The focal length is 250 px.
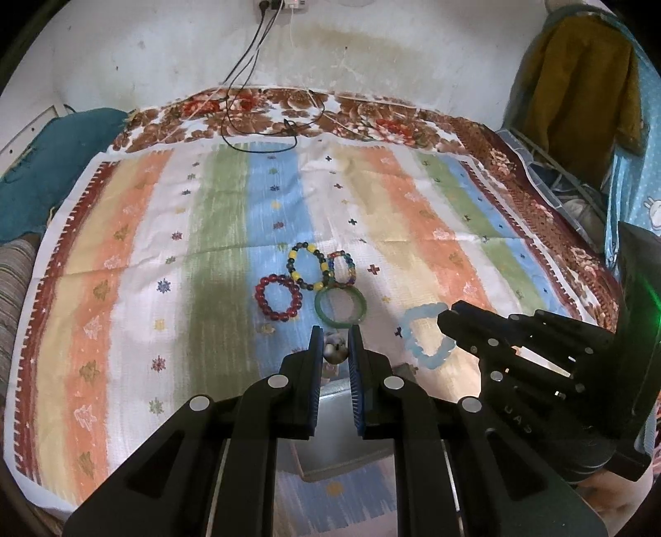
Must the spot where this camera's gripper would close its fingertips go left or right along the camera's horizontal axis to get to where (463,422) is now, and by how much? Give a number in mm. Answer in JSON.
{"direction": "right", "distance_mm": 38}

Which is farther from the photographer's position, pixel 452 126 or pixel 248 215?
pixel 452 126

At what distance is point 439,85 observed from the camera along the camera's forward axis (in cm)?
80.9

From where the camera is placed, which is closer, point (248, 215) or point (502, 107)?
point (248, 215)

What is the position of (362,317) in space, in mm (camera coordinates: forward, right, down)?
(354, 39, 63)

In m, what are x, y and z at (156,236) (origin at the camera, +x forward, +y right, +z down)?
(0.368, -0.317, -0.065)

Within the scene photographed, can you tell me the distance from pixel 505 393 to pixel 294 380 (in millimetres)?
94

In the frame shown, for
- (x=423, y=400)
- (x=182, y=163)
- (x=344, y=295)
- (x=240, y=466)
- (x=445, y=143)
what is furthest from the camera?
(x=445, y=143)

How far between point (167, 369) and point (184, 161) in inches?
19.61

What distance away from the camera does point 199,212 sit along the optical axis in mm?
418

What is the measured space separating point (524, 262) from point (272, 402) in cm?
68.6

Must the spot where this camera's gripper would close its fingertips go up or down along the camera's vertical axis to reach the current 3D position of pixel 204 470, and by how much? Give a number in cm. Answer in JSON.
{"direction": "down", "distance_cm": 1.8}

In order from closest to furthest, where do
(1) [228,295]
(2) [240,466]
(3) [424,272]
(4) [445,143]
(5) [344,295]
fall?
1. (2) [240,466]
2. (1) [228,295]
3. (5) [344,295]
4. (3) [424,272]
5. (4) [445,143]

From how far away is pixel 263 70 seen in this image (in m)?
0.67

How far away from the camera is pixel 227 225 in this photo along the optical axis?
41.3cm

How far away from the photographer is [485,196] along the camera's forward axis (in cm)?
70.4

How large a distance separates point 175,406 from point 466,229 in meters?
0.65

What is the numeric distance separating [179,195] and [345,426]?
1.660 ft

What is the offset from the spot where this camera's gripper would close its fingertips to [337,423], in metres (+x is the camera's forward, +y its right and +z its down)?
(0.129, 0.003, 0.141)

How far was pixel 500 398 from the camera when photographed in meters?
0.09

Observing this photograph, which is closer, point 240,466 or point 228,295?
point 240,466

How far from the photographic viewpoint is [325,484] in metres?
0.21

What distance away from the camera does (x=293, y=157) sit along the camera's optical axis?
58.1 centimetres

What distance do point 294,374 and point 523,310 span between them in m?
0.53

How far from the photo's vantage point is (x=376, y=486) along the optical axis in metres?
0.21

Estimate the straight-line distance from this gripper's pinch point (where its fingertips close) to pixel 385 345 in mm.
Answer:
224

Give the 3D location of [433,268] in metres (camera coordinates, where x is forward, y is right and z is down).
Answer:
(0.439, 0.180, -0.008)
